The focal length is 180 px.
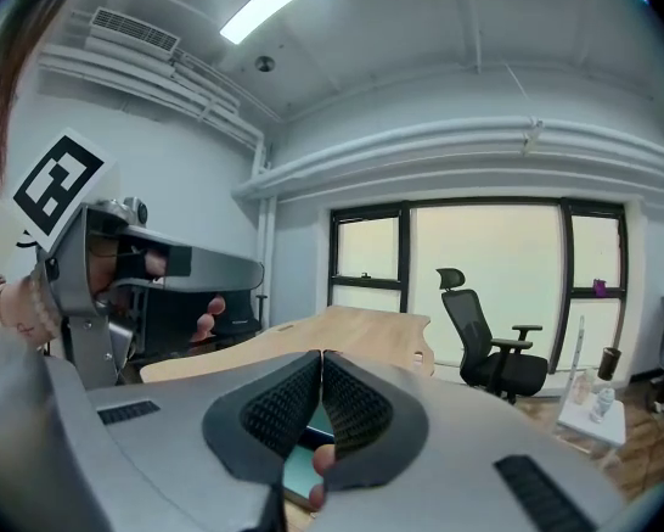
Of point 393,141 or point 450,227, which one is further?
point 450,227

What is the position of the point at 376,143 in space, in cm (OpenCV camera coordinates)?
(33.7, -91.0, 117.0)

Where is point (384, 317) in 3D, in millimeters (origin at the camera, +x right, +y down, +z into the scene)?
(363, 352, 1211)

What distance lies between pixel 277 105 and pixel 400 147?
194.3 centimetres

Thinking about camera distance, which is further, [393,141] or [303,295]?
[303,295]

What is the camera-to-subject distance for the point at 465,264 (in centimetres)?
157.8

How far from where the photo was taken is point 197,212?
171.8cm

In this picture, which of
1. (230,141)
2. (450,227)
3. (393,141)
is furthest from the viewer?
(230,141)

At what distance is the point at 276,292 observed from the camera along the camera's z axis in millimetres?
2355

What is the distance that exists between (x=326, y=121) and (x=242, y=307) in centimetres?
246.7

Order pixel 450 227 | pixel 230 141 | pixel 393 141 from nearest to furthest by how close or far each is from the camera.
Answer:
pixel 393 141
pixel 450 227
pixel 230 141

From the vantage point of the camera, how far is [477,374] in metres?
0.92

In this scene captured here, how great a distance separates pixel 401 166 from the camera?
152.6 cm

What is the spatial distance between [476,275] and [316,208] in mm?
1848

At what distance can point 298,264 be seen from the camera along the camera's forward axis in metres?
2.18

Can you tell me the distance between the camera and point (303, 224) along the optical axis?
2.15m

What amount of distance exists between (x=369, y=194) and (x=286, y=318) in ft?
5.88

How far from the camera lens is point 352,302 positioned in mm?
2201

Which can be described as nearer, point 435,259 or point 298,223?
point 435,259

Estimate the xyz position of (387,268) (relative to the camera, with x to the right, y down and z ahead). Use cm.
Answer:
(62.1, 3.0, 199.9)

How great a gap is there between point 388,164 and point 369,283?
1.27 meters

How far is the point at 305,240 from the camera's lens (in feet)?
7.00

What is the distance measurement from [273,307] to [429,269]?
1993 mm
